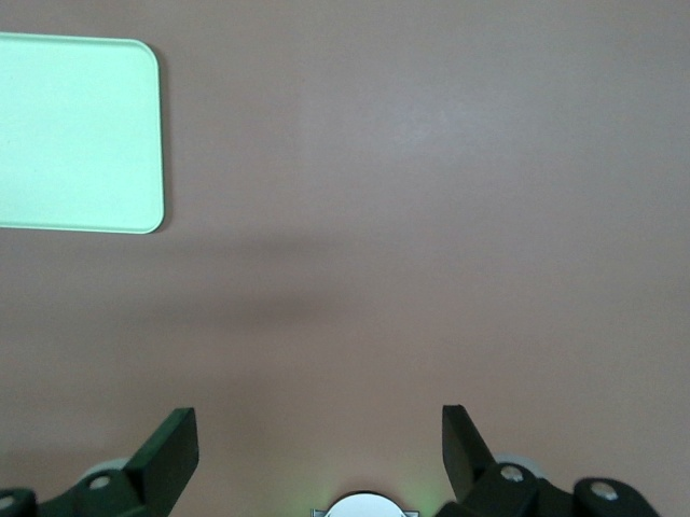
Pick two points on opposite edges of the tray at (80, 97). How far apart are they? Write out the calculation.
Physical size: about 26.7 cm
Opposite edges: (81, 38), (81, 229)
Size in the image = 229 - 38 = 191 px
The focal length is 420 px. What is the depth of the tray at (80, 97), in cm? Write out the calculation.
Depth = focal length * physical size / size in the image = 420 * 26.7 / 191 = 58.7 cm
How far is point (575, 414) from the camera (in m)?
0.666
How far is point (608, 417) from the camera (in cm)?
66.5
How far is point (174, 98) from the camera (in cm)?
58.3
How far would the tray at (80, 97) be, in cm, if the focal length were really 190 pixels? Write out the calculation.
Depth = focal length * physical size / size in the image = 190 * 26.7 / 191 = 26.6 cm
